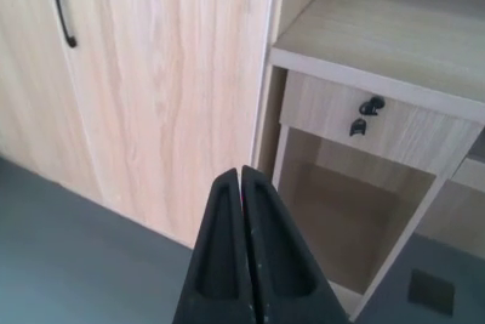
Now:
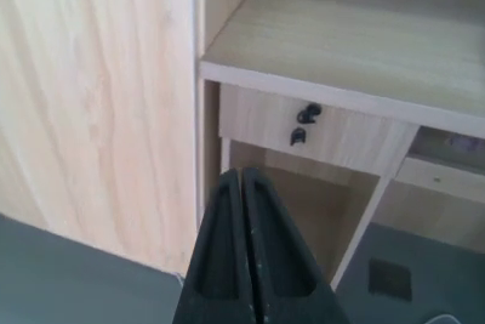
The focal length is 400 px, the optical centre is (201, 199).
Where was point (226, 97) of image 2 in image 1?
[291, 84]
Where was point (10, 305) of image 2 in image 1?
[59, 267]
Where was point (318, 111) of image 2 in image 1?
[381, 103]
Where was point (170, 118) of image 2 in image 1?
[235, 101]
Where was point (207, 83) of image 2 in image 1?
[275, 69]
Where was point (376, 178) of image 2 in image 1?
[431, 178]
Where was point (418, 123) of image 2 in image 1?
[484, 122]
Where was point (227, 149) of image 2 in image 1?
[285, 136]
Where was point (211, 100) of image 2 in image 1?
[277, 86]
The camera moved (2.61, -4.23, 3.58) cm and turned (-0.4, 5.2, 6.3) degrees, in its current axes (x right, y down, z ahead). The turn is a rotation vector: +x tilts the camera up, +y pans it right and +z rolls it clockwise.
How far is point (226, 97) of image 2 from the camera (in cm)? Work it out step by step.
Match in image 1: (291, 84)
Lens distortion: small
Without the rotation = (291, 84) rotated by (0.4, -5.2, -6.3) degrees = (241, 76)
Disparity in y = 76 - 97 = -21 px
Pixels from centre = 76 - 199 = -123 px
Depth = (focal length * move down - pixels from centre * move ahead) / disparity = (400 * (-4.23) - (-123) * 3.58) / (-21) = (-1692 - (-440.34)) / (-21) = -1251.66 / (-21) = 59.6 cm
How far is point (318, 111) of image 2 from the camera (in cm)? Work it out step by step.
Match in image 1: (381, 103)
Lens distortion: small
Without the rotation = (381, 103) rotated by (0.4, -5.2, -6.3) degrees = (328, 87)
Disparity in y = 87 - 111 = -24 px
Pixels from centre = 87 - 199 = -112 px
Depth = (focal length * move down - pixels from centre * move ahead) / disparity = (400 * (-4.23) - (-112) * 3.58) / (-24) = (-1692 - (-400.96)) / (-24) = -1291.04 / (-24) = 53.8 cm
